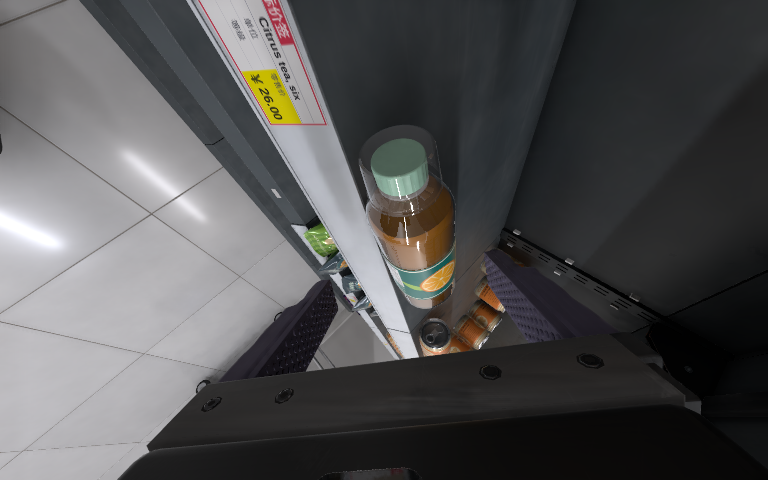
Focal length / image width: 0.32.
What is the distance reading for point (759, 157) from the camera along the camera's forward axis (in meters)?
0.256

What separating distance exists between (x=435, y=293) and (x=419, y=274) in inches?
2.13

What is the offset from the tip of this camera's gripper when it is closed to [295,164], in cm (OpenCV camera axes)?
(-7.8, -8.2, 0.8)

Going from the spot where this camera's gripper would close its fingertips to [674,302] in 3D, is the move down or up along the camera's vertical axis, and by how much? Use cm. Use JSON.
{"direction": "down", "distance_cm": 6.9}

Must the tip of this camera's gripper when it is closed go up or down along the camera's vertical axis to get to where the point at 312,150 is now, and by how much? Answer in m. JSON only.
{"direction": "up", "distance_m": 0.086}

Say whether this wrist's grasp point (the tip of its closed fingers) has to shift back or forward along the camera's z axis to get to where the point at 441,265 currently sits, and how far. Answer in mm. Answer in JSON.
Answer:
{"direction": "forward", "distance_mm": 40}

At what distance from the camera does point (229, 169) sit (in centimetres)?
115.2

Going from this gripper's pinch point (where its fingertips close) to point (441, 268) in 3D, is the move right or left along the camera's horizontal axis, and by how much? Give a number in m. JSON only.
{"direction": "right", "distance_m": 0.033}

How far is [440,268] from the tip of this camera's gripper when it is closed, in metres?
0.054

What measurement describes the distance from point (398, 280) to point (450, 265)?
50 millimetres

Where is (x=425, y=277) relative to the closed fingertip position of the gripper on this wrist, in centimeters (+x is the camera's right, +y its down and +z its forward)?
(1.9, 0.3, 4.5)

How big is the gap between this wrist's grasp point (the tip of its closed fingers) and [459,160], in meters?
0.163

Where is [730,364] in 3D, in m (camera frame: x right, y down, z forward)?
(0.517, 0.186, 0.403)

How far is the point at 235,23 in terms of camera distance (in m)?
0.120

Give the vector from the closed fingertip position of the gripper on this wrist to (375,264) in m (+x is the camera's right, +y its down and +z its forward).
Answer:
(-0.025, -0.002, 0.114)

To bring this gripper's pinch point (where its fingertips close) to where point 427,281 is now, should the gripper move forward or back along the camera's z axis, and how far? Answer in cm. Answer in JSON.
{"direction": "forward", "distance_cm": 5.2}

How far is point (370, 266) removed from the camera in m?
0.305

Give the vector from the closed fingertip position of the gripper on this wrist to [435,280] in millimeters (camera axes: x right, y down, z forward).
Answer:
(30, 7, 57)

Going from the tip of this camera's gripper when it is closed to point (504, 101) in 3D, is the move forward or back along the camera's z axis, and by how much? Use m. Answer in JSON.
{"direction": "forward", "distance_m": 0.100}

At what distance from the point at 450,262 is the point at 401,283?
0.051m
